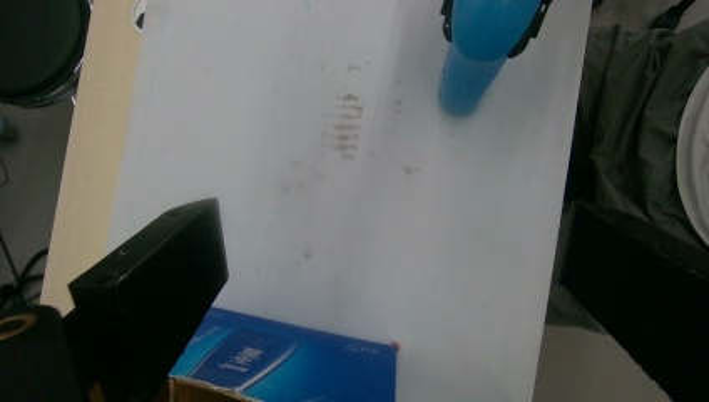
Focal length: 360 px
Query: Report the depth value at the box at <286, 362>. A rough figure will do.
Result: Maybe 31 cm.
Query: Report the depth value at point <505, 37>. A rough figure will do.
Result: Maybe 23 cm.
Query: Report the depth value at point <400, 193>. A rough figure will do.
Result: Maybe 39 cm.
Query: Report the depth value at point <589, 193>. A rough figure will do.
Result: Maybe 51 cm.
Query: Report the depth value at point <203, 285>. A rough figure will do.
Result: Maybe 9 cm.
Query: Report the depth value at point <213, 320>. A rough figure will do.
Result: Maybe 37 cm.
